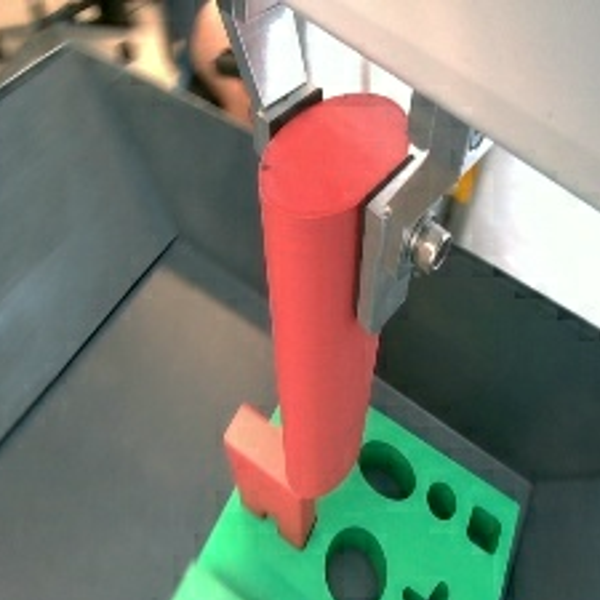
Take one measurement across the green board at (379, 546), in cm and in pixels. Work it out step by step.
Actual span ≈ 26.5 cm
Edge pixels: (206, 546), (513, 546)
Span in the image = 513 - 206 = 307 px
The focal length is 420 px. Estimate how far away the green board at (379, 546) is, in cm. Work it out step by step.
Depth = focal length * actual span / span in the image = 420 * 26.5 / 307 = 36.3 cm
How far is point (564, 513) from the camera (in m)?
0.39
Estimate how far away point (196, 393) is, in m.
0.47
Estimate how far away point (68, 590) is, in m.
0.38
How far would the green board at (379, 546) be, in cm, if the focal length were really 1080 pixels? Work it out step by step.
Depth = focal length * actual span / span in the image = 1080 * 26.5 / 307 = 93.2 cm
